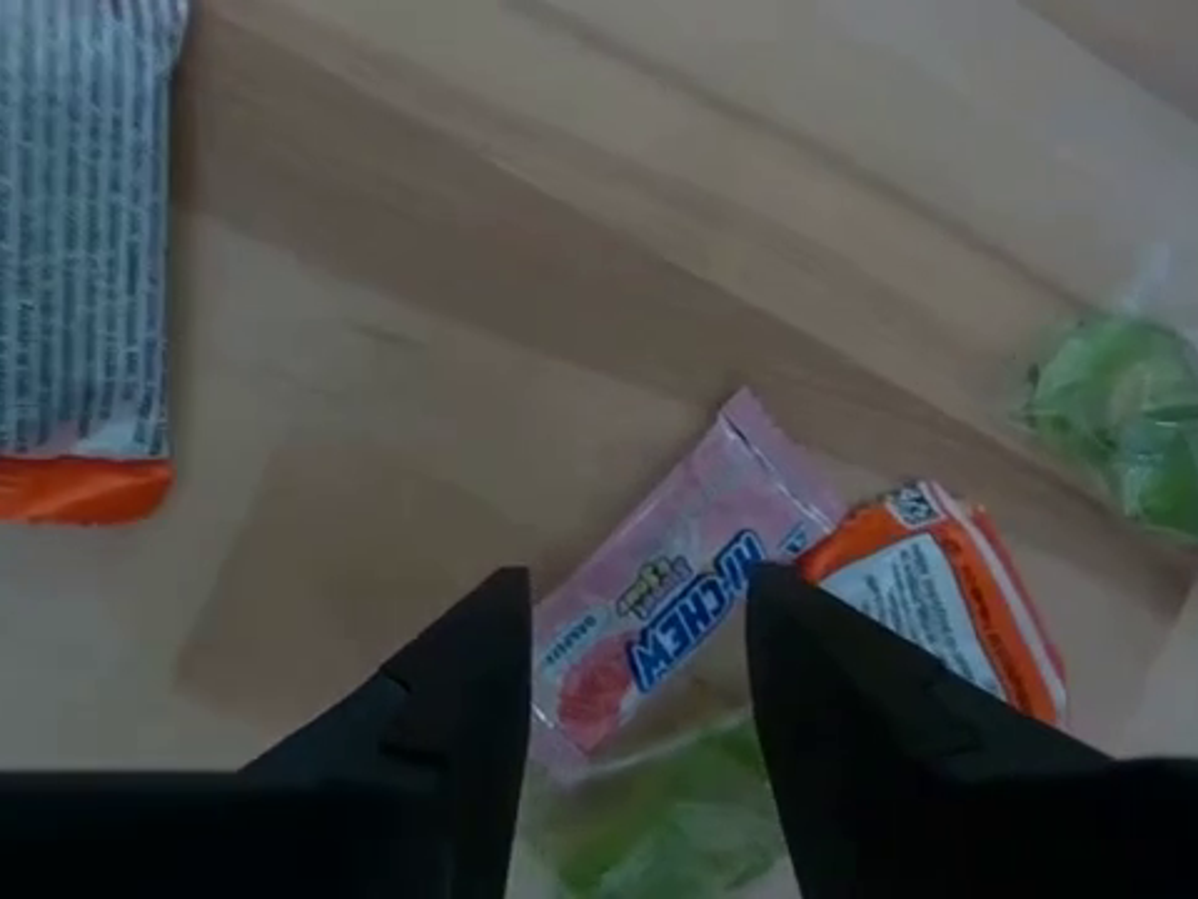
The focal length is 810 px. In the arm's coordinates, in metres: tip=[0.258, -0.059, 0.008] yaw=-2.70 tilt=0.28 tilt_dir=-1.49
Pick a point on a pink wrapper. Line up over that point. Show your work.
Pink wrapper: pixel (745, 508)
Spot straight below the gripper: (596, 558)
Offset right in the picture: about 0.024 m
Offset up in the picture: about 0.007 m
Picture right, in the arm's axes = (cos(yaw), sin(yaw)) = (cos(-2.70), sin(-2.70)) = (-0.904, -0.427)
Picture up, in the arm's axes = (-sin(yaw), cos(yaw)) = (0.427, -0.904)
Move = offset right * picture right + offset up * picture up = 0.024 * (-0.904, -0.427) + 0.007 * (0.427, -0.904) = (-0.019, -0.017) m
Goal = tip + move = (0.258, -0.059) + (-0.019, -0.017) = (0.239, -0.076) m
Distance to move = sqrt((-0.019)^2 + (-0.017)^2) = 0.025 m
Lined up before the move (within 0.02 m)? 0.025 >= 0.02, so no
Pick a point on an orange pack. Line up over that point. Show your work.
Orange pack: pixel (6, 420)
Spot straight below the gripper: (596, 558)
Offset right in the picture: about -0.079 m
Offset up in the picture: about 0.023 m
Picture right, in the arm's axes = (cos(yaw), sin(yaw)) = (cos(-2.70), sin(-2.70)) = (-0.904, -0.427)
Picture up, in the arm's axes = (-sin(yaw), cos(yaw)) = (0.427, -0.904)
Move = offset right * picture right + offset up * picture up = -0.079 * (-0.904, -0.427) + 0.023 * (0.427, -0.904) = (0.081, 0.013) m
Goal = tip + move = (0.258, -0.059) + (0.081, 0.013) = (0.339, -0.046) m
Distance to move = sqrt(0.081^2 + 0.013^2) = 0.082 m
Lined up before the move (within 0.02 m)? 0.082 >= 0.02, so no
